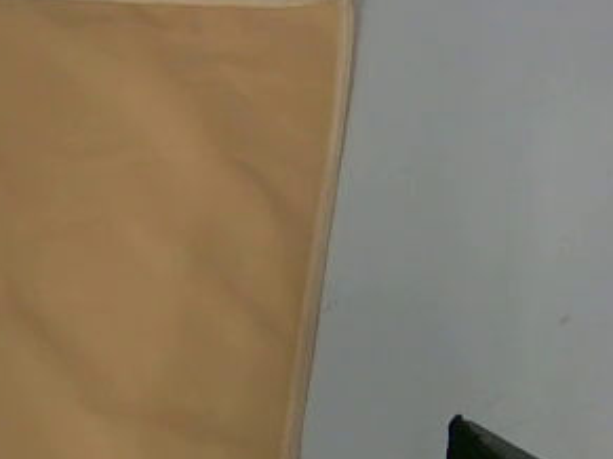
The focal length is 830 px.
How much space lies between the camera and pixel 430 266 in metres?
0.393

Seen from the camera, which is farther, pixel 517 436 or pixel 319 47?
pixel 319 47

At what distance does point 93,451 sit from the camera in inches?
14.79

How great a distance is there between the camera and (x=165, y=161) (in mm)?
426

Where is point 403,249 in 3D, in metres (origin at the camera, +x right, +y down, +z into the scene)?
(0.045, 0.010, 0.398)

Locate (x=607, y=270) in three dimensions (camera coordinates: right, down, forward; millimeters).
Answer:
(134, 19, 384)

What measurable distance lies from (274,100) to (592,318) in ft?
0.610

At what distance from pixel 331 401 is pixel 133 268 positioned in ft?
0.390

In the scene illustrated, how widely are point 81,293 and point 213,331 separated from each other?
0.072 metres

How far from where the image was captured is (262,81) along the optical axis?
0.436 metres

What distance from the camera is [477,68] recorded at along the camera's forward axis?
42.7 cm

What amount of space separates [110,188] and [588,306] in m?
0.238

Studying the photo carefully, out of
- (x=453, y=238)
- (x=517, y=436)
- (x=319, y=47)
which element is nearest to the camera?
(x=517, y=436)

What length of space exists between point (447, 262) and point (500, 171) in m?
0.051

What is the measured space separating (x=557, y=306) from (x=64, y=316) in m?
0.234

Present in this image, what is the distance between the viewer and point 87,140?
0.436 meters

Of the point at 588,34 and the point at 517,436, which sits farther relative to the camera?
the point at 588,34

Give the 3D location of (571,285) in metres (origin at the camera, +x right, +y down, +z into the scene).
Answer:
(0.118, 0.026, 0.383)

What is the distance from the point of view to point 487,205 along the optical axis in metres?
0.401

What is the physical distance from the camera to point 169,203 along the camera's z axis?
1.371 ft

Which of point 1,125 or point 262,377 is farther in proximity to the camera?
point 1,125

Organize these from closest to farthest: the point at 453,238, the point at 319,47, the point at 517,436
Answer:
the point at 517,436 → the point at 453,238 → the point at 319,47

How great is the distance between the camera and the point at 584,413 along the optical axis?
1.190 feet
